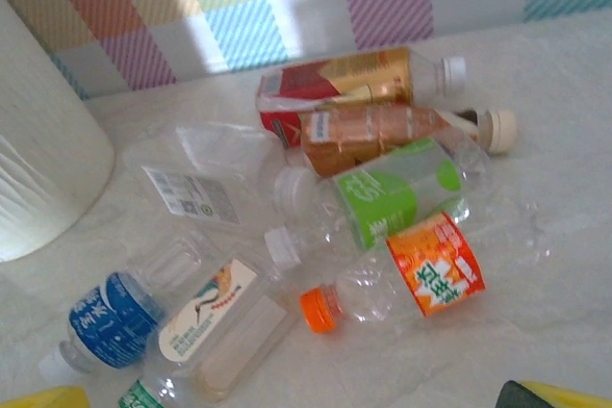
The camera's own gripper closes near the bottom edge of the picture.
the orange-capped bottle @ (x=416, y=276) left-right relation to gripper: right
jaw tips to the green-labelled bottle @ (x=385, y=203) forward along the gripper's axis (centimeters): 19.0
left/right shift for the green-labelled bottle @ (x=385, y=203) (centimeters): 6.3 right
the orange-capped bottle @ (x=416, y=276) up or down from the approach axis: down
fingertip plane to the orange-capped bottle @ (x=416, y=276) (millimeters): 142
